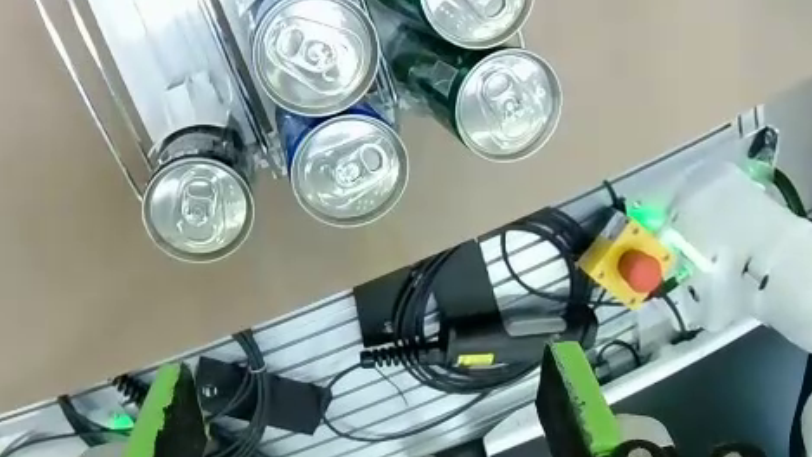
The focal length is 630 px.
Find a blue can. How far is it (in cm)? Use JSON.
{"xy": [347, 158], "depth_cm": 26.4}
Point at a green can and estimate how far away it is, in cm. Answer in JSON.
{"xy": [501, 101], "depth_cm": 26.3}
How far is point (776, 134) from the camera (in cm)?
60.7
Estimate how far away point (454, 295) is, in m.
0.629
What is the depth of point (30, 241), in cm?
40.8
